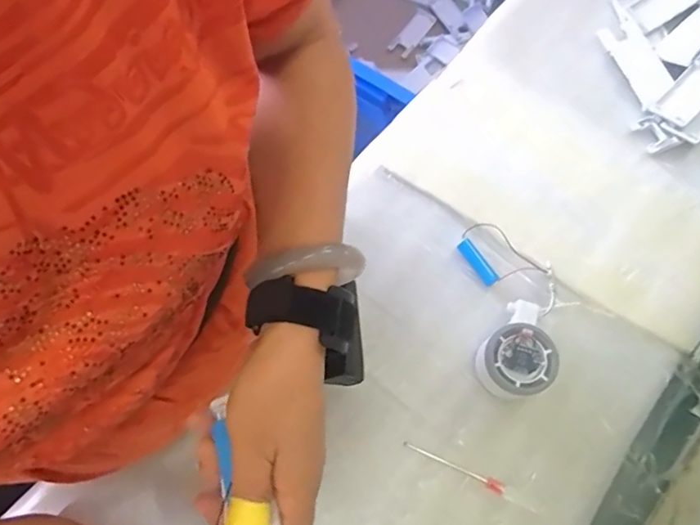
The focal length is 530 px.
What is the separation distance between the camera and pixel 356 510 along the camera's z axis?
0.441m

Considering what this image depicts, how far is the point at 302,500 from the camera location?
28.1cm

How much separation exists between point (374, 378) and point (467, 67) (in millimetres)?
345

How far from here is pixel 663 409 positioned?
1.541ft

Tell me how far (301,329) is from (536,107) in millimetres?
403

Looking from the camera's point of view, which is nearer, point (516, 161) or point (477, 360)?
point (477, 360)

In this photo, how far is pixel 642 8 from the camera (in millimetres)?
594

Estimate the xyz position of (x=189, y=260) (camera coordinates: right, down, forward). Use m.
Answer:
(-0.075, -0.001, 0.246)

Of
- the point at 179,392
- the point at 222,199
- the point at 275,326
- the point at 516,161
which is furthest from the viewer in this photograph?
the point at 516,161

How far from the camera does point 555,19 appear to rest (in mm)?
591

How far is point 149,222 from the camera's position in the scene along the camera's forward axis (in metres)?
0.226

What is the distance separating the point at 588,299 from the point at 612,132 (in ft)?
0.603

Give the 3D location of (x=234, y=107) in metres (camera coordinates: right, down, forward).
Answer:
(-0.051, -0.069, 0.235)

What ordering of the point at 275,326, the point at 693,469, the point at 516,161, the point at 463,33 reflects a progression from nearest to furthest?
1. the point at 275,326
2. the point at 693,469
3. the point at 516,161
4. the point at 463,33

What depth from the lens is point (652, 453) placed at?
45.8 cm

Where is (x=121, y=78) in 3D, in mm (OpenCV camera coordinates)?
(-83, -67, 192)

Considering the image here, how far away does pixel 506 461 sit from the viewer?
450mm

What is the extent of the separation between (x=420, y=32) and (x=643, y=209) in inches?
22.44

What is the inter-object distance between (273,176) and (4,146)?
0.164 metres

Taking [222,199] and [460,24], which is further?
[460,24]

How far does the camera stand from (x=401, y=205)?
528 millimetres

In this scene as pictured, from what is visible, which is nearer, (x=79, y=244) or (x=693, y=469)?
(x=79, y=244)

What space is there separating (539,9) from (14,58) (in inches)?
22.68
